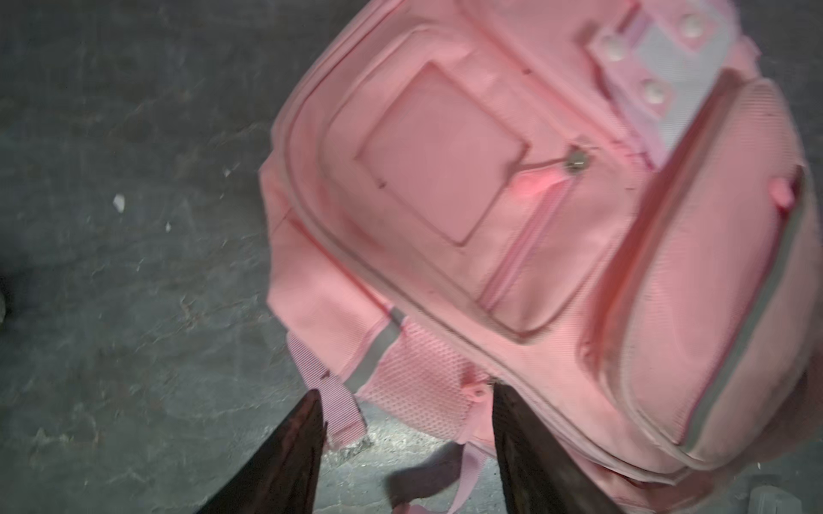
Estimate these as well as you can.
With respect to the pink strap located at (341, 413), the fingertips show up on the right side of the frame.
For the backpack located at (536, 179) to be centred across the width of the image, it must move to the left.
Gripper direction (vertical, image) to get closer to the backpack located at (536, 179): up.
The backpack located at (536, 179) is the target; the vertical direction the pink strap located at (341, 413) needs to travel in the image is up.
